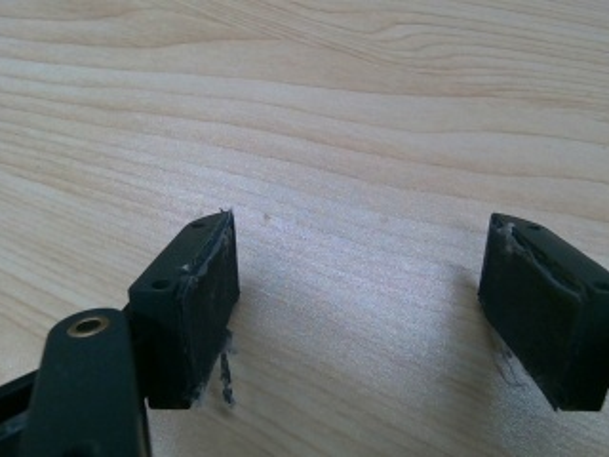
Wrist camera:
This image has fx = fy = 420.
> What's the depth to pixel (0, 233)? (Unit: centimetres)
11.8 cm
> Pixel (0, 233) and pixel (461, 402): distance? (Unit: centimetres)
12.7 cm
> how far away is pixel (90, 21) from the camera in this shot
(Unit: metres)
0.162 m
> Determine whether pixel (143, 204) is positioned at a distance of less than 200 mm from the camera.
Yes
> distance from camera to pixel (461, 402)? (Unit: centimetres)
9.0 cm
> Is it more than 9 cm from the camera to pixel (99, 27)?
Yes
